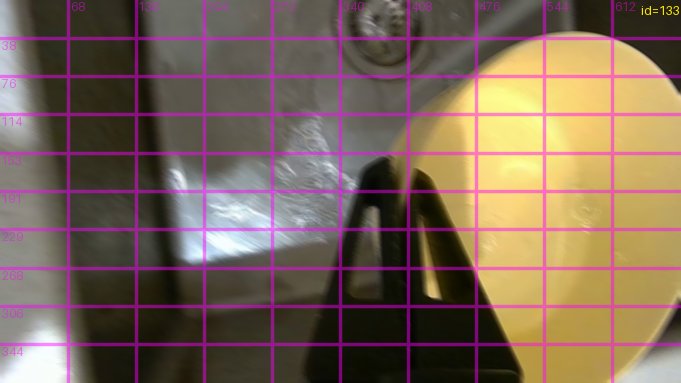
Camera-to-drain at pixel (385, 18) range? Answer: Roughly 17.8 inches from the viewpoint.
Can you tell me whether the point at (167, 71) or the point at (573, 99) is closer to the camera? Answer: The point at (573, 99) is closest.
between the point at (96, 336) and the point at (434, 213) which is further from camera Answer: I think the point at (96, 336).
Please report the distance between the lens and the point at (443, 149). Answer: Estimated at 6.4 inches.
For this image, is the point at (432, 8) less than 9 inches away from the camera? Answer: no
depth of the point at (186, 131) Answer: Around 15.8 inches.
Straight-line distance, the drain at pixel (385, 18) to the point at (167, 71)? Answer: Approximately 9.1 inches.
